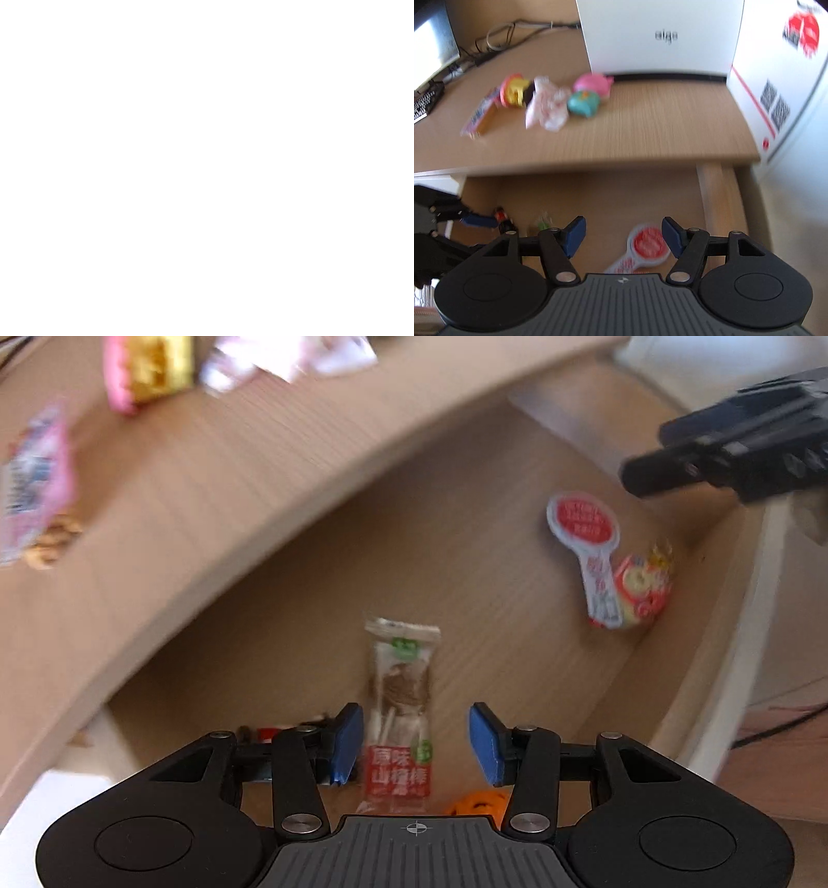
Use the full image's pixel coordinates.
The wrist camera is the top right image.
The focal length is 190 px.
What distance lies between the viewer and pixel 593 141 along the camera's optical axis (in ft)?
0.686

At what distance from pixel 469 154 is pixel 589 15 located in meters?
0.258

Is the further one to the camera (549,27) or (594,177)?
(549,27)

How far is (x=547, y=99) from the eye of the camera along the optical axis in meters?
0.210

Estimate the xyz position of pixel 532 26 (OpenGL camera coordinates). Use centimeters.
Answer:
(-30.4, 50.0, -46.3)

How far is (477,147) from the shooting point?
23.1 centimetres

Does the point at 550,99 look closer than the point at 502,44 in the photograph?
Yes

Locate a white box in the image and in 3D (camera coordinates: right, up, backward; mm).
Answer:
[659, 36], at (50, 171, -194)

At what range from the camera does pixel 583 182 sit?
1.095ft

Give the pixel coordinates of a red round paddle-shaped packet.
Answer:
(647, 244)

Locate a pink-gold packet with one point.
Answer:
[517, 90]

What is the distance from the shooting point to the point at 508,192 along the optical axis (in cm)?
33.6

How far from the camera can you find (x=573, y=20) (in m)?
0.474

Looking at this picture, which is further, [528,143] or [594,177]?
[594,177]

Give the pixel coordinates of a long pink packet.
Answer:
[478, 116]

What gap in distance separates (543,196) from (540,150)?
0.144 metres

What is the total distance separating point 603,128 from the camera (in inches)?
8.55

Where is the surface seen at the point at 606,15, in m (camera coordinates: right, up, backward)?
(-0.016, 0.183, -0.167)

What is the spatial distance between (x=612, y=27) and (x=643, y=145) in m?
0.150

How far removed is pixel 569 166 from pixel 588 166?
0.022m

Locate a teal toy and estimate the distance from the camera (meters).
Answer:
(583, 103), 0.208 meters

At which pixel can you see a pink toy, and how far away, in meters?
(592, 82), 0.221 meters

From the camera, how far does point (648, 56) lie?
0.220 meters
